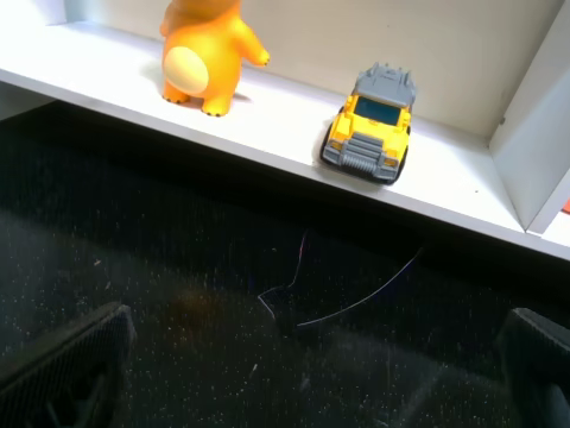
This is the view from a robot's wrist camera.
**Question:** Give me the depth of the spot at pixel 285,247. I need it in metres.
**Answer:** Around 0.359 m.

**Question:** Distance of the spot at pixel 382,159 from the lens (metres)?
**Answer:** Around 0.261 m.

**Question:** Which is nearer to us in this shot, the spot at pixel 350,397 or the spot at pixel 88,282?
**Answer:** The spot at pixel 350,397.

